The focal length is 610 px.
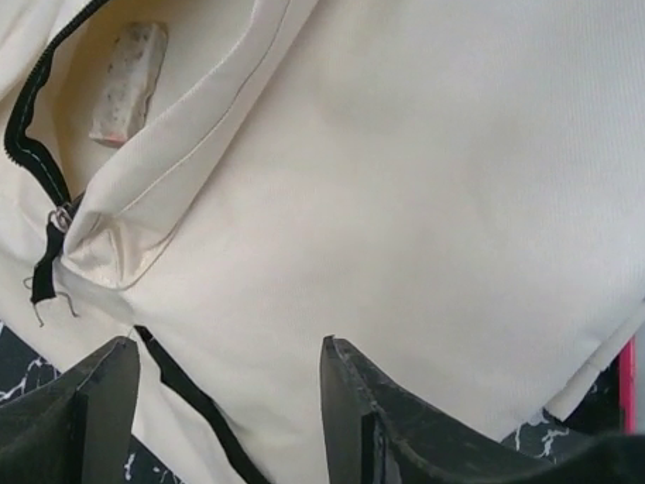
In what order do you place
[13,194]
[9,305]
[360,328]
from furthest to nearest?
[9,305]
[13,194]
[360,328]

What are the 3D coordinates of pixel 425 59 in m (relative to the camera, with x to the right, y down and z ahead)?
(0.035, -0.062, 0.219)

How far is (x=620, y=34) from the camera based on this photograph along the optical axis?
0.185 m

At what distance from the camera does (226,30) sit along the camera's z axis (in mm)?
252

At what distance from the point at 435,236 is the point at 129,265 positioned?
0.128 m

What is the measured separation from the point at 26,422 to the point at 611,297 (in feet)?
0.506

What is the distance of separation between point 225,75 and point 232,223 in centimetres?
6.2

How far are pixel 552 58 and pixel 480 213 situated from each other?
0.051 meters

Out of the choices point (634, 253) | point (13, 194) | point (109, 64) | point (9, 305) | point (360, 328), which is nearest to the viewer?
point (634, 253)

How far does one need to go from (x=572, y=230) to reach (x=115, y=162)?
0.514 ft

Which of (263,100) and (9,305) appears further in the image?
(9,305)

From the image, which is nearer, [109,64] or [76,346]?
[109,64]

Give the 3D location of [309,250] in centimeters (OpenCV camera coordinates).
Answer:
(-0.6, 0.4, 24.3)

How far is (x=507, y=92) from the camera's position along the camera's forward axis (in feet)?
0.669

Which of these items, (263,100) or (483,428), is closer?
(483,428)

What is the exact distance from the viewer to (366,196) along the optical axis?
236 millimetres

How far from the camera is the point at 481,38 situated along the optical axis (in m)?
0.208

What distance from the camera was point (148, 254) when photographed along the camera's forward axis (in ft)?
0.839

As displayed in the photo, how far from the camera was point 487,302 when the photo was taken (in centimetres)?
19.2

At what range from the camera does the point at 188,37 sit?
26.0cm

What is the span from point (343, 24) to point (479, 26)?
0.048 metres

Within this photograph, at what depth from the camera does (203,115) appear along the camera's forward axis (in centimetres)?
22.5

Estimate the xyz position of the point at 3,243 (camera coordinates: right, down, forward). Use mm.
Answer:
(-163, 1, 297)
